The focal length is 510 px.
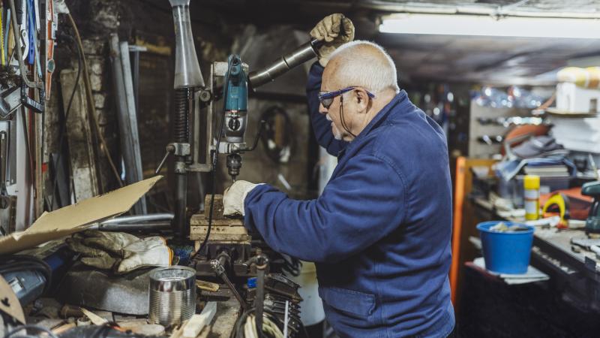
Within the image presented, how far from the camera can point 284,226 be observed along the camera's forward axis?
5.67ft

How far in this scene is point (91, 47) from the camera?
319cm

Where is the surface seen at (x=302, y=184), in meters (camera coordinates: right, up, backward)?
(0.03, -0.17, -5.66)

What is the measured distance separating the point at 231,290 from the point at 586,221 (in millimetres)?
2593

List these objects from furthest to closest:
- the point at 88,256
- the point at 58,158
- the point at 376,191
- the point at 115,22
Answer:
1. the point at 115,22
2. the point at 58,158
3. the point at 88,256
4. the point at 376,191

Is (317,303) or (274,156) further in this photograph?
(274,156)

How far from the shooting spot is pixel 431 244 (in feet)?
6.10

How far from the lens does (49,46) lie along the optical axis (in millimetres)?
2385

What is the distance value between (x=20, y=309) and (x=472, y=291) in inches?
125

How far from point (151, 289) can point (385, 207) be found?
0.81 meters

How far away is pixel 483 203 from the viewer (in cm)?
477

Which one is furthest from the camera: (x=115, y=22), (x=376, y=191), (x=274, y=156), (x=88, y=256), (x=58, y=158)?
(x=274, y=156)

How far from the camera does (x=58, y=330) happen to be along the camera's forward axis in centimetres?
154

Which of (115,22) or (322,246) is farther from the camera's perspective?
(115,22)

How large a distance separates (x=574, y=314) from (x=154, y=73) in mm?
3290

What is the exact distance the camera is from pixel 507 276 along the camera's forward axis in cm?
342

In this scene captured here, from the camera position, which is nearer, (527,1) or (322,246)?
(322,246)

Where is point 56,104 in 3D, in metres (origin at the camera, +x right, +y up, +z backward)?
(-1.41, 0.37, -2.93)

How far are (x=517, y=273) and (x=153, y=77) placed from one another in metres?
2.98

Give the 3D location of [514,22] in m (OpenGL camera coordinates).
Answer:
(1.73, 1.18, -4.09)

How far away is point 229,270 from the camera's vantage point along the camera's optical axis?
203 cm

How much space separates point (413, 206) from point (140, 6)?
287 centimetres

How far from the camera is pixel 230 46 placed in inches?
209
